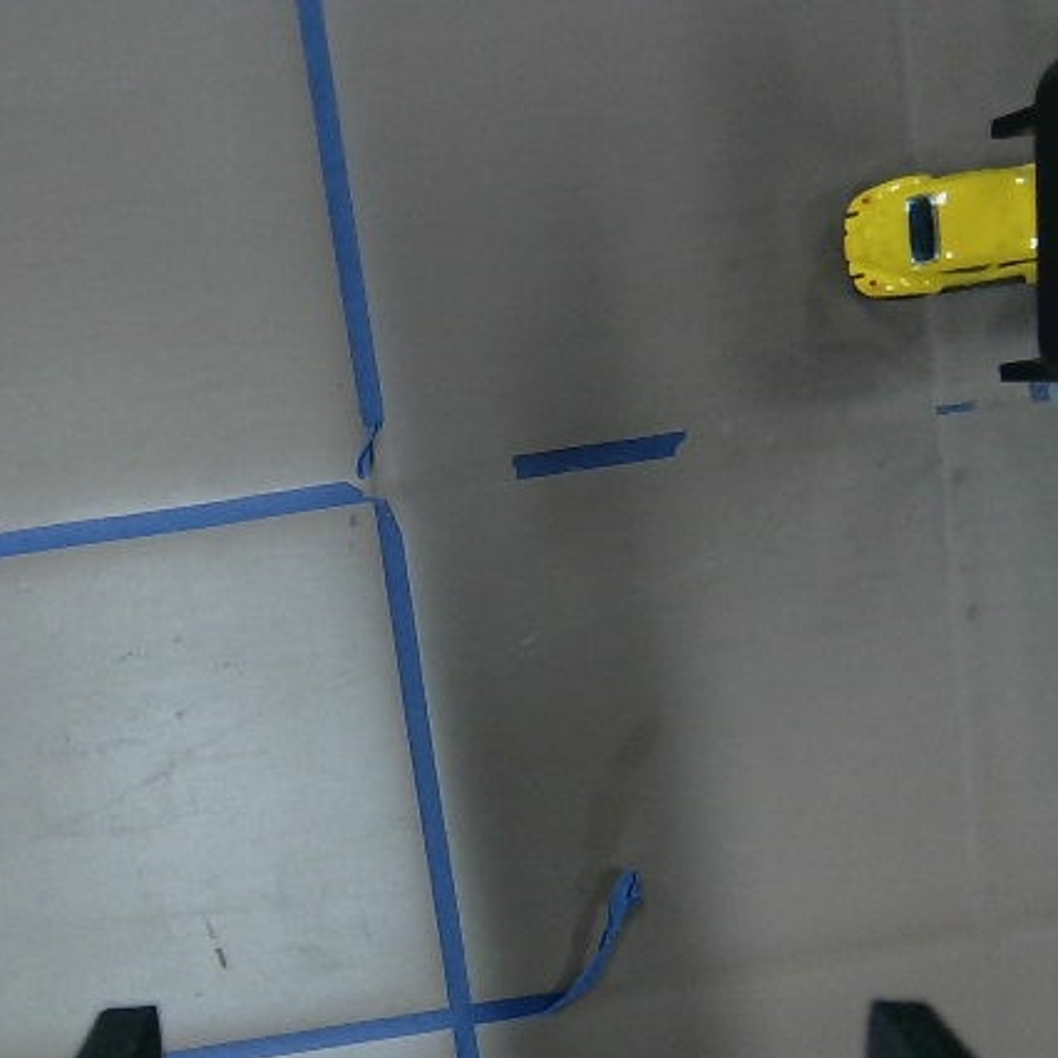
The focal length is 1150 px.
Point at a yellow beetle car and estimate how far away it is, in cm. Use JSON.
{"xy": [925, 234], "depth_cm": 44.8}
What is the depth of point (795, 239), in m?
0.48
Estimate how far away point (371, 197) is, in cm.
47.5
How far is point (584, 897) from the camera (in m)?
0.52
